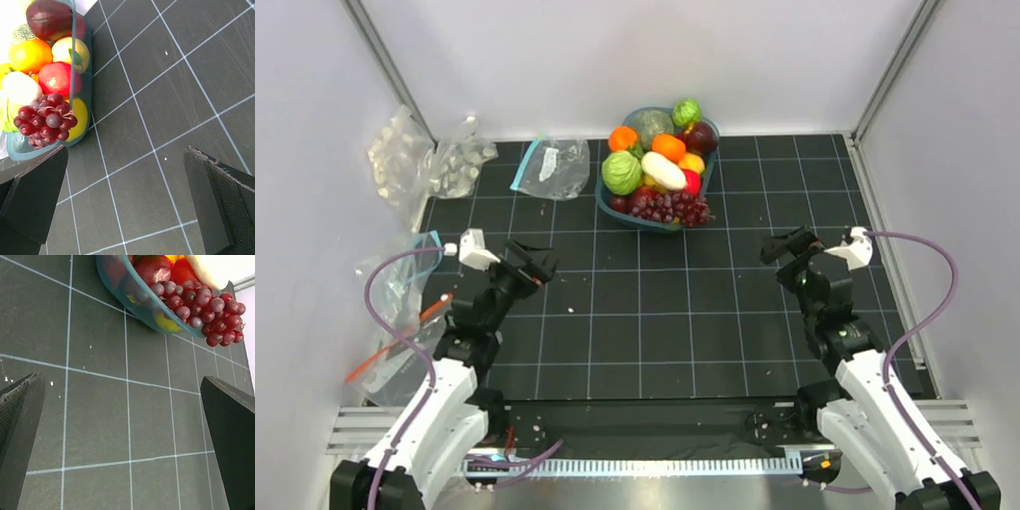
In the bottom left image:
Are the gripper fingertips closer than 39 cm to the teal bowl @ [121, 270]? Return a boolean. True
